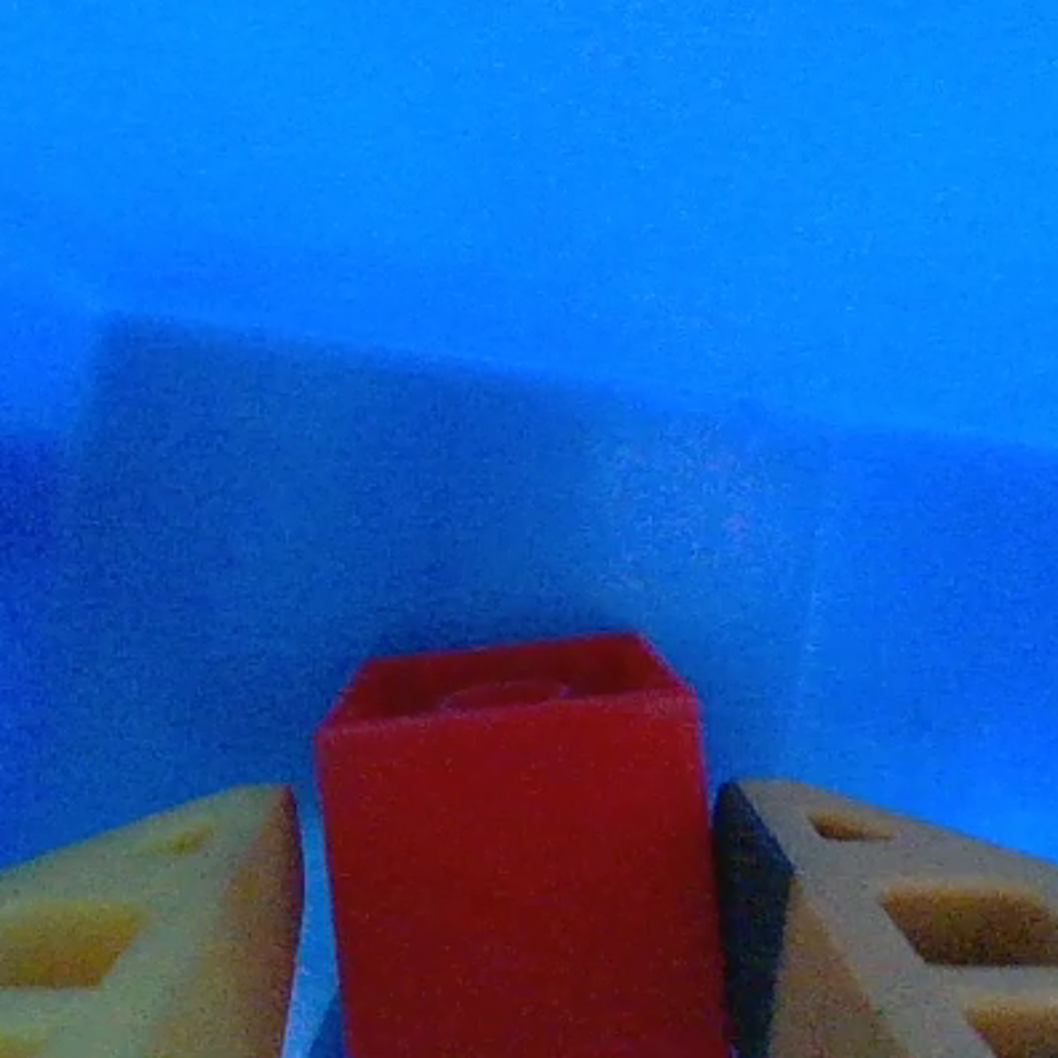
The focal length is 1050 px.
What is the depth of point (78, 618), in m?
0.12
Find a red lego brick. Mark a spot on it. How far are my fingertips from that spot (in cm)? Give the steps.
Where the fingertips would meet: pixel (509, 840), depth ≈ 9.3 cm
Red lego brick: pixel (514, 789), depth ≈ 8.2 cm
Forward = object depth - fingertip depth = 8.2 - 9.3 = -1.1 cm
Right of the fingertips ≈ 0.0 cm
Down from the fingertips ≈ -0.8 cm
Total distance = √(forward² + right² + down²) = √((-1.1)² + 0.0² + (-0.8)²) = 1.4 cm
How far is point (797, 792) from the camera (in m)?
0.09
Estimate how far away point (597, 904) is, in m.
0.08
